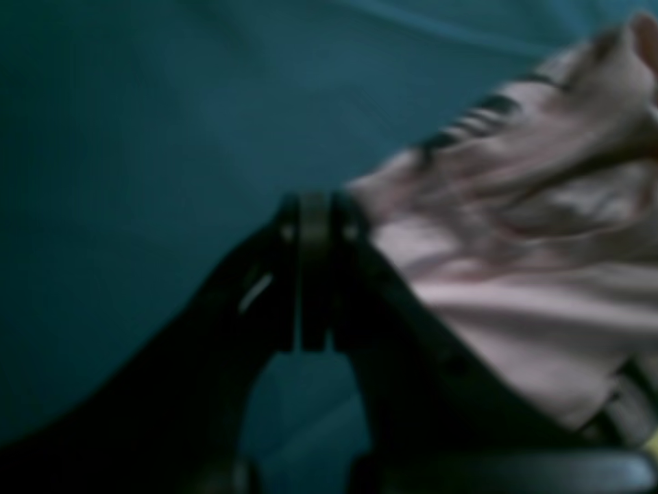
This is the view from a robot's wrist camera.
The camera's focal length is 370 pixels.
**The point at (471,50) further away than the point at (268,32)? Return a boolean.**
true

**Let me check the distance from the point at (509,92) to the point at (159,202). A rough figure will do.**
220 millimeters

**How far from the camera would you say the point at (321,430) is? A rough figure will do.**
207 millimeters

